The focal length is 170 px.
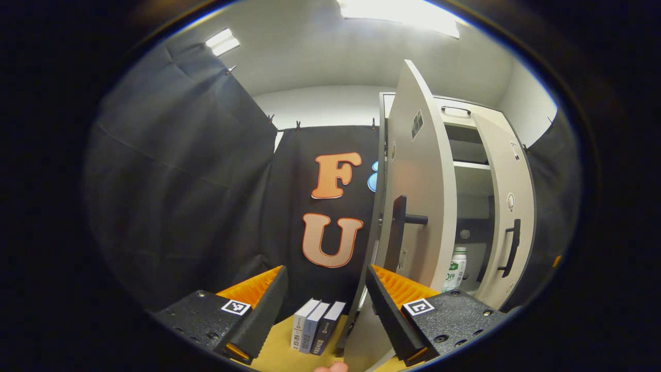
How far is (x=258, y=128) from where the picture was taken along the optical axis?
2.961ft

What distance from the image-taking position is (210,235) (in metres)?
0.53

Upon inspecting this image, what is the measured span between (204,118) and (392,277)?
2.576 ft

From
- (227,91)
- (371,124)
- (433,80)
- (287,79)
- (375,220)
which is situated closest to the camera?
(375,220)

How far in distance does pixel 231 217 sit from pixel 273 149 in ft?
2.06

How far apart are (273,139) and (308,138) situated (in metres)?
0.26

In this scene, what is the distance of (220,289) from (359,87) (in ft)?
8.10

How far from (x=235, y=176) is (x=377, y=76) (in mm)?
2092

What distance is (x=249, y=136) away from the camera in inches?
32.16

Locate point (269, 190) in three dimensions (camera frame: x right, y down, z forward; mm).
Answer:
(-356, 12, 942)

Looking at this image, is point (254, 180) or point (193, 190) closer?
point (193, 190)

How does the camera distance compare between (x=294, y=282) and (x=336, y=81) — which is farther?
(x=336, y=81)

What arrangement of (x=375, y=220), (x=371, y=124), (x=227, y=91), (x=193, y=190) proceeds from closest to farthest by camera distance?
(x=375, y=220) → (x=193, y=190) → (x=227, y=91) → (x=371, y=124)

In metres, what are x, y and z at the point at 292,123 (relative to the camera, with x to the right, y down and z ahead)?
(-0.307, -0.609, 1.235)

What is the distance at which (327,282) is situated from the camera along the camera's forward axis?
73.5 centimetres

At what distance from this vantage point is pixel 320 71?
1.62 meters

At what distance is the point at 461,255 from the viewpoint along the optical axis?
307 millimetres

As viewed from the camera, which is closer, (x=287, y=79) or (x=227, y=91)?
(x=227, y=91)

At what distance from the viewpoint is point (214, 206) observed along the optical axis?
568 millimetres

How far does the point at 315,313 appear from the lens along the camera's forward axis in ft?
1.25

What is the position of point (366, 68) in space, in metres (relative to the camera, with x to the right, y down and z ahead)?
(0.457, -1.687, 1.488)

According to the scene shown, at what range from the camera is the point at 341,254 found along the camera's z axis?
2.489 feet

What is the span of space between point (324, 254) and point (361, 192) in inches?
16.09
